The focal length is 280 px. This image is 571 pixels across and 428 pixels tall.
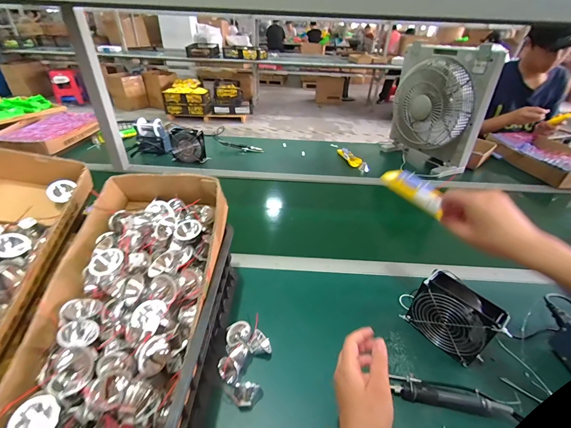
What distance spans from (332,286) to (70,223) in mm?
516

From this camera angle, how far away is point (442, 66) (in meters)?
0.927

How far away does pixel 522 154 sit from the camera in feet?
3.415

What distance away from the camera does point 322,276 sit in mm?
627

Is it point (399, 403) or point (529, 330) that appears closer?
point (399, 403)

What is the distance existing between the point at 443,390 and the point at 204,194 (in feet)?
1.676

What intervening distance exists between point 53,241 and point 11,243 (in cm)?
7.4

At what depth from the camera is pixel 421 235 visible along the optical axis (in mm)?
1071

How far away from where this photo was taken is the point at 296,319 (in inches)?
23.02

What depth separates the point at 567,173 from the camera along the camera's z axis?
89.1 centimetres

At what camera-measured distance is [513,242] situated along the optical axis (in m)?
0.342

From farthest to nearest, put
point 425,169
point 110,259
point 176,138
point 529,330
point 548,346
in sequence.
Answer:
point 425,169, point 176,138, point 529,330, point 548,346, point 110,259

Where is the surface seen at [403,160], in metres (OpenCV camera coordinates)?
(0.496, -0.222, 1.184)

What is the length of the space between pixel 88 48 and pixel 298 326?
93.3 cm

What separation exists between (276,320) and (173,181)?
0.342 meters

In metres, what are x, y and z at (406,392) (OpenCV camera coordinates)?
(0.185, 0.271, 0.431)

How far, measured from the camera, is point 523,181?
0.960 metres

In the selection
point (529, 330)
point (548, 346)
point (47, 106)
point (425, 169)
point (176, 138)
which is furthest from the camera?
point (47, 106)

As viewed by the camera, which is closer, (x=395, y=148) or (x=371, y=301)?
(x=371, y=301)

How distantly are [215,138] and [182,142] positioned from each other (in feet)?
0.807

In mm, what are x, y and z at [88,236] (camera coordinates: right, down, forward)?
(-331, 38, 475)

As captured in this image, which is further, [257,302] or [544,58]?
[544,58]

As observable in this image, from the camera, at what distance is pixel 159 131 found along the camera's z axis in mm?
1086
